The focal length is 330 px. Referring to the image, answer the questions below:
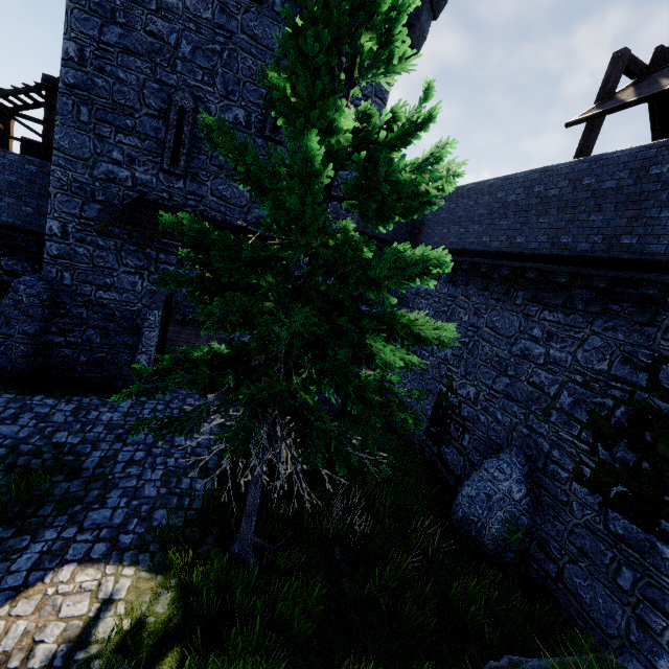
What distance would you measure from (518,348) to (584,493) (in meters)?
4.03

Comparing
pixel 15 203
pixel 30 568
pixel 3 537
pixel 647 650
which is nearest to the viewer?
pixel 30 568

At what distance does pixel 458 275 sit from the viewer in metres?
13.3

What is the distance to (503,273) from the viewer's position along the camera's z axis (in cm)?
1073

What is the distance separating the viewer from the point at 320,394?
1398 cm

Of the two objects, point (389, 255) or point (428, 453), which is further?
point (428, 453)

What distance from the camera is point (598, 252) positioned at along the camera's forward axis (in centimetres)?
796

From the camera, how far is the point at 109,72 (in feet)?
32.1

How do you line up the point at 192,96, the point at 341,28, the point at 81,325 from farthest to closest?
the point at 81,325 → the point at 192,96 → the point at 341,28

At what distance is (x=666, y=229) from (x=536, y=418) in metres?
5.17

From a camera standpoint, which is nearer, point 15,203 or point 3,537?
point 3,537

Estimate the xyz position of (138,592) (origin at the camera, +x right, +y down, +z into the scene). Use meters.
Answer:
(-3.17, 4.16, 5.41)

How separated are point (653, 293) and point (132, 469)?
39.8ft

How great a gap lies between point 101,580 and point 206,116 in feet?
23.5

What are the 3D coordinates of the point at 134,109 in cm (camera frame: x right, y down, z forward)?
(-609, -686, 1018)

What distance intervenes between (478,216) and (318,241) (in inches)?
409

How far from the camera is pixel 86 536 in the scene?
603 centimetres

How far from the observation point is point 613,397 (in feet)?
24.8

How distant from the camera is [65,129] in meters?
9.85

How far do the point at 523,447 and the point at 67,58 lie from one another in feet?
55.6

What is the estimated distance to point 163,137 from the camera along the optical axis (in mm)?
10578

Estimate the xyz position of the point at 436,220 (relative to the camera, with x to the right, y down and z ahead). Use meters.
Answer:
(4.45, -5.00, 14.60)

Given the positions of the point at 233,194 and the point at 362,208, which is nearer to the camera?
the point at 362,208
